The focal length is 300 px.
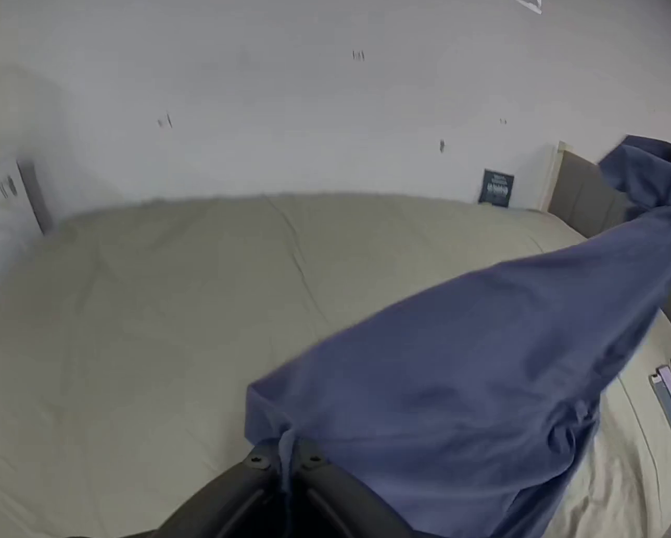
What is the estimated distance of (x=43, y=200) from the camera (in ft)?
2.64

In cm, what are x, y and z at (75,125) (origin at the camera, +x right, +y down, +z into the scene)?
(-89.7, -58.0, 71.5)

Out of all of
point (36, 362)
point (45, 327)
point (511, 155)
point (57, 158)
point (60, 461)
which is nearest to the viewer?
point (60, 461)

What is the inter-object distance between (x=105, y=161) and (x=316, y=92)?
2.584ft

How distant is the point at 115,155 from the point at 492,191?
149.1cm

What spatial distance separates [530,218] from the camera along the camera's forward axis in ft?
3.36

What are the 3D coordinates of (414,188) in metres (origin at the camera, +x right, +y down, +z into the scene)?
(0.312, -0.316, 1.122)

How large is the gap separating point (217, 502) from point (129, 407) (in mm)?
330

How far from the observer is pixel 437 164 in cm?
108.3

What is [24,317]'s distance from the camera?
0.35 m

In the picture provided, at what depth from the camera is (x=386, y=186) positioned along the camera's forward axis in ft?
3.61

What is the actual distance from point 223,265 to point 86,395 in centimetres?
34.0

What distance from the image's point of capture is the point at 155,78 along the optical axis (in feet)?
2.40

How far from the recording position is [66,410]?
0.24 meters

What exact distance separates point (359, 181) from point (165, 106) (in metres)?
0.73

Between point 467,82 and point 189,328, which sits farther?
point 467,82

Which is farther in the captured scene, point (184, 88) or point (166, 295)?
point (184, 88)

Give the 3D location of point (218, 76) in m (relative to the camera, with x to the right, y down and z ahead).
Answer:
(-0.339, -0.637, 0.786)

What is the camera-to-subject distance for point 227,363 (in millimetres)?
353

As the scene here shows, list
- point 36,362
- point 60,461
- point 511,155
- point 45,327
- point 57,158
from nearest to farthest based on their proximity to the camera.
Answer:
point 60,461 < point 36,362 < point 45,327 < point 57,158 < point 511,155

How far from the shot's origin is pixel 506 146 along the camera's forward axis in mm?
1071

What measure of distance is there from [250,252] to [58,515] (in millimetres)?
550

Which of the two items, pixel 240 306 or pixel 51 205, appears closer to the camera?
pixel 240 306
